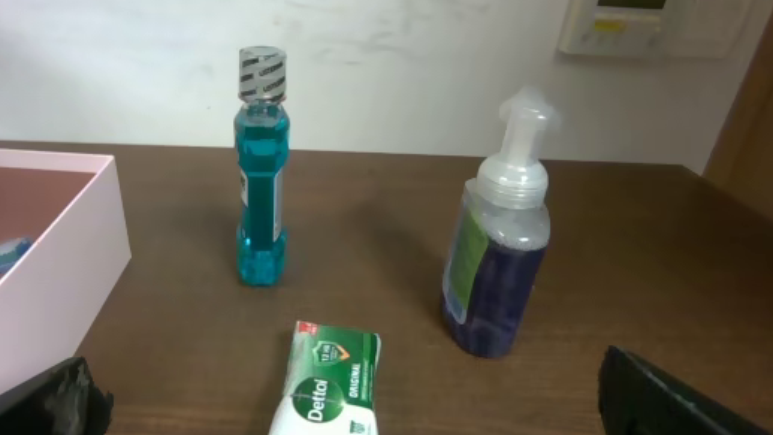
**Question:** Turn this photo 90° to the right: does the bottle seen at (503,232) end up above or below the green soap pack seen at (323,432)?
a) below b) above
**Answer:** a

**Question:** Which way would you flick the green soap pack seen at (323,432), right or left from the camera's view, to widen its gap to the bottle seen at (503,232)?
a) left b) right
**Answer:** a

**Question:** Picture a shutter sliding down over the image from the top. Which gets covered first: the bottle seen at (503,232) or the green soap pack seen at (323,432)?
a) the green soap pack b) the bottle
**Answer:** b

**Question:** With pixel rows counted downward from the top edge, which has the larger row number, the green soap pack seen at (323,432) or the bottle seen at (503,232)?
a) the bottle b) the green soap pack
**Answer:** b

